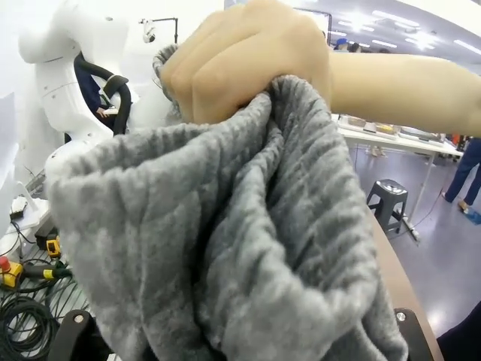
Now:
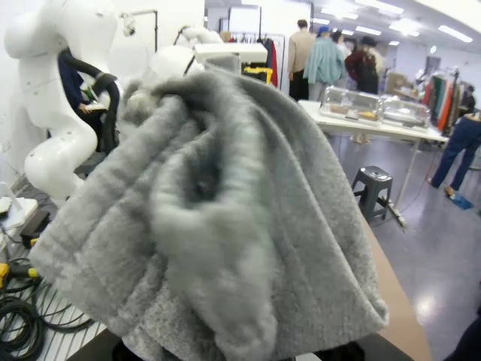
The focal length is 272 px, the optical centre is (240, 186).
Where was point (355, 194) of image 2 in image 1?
[371, 207]
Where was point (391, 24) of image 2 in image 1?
[407, 37]
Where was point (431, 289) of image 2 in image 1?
[441, 305]
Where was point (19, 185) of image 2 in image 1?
[33, 185]
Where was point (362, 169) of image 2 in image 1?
[378, 182]
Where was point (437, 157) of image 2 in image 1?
[452, 171]
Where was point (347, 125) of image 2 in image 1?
[365, 137]
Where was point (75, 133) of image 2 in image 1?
[96, 135]
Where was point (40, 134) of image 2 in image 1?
[57, 136]
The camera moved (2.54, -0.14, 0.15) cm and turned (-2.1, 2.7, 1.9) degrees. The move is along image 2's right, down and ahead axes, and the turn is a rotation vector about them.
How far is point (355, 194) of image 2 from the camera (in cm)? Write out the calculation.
Match in image 1: (371, 207)
Lens distortion: too large to triangulate
Depth by eye ~ 229.6 cm
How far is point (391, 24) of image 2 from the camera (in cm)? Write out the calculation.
Match in image 1: (407, 37)
Lens distortion: too large to triangulate
Depth by eye ~ 430.4 cm
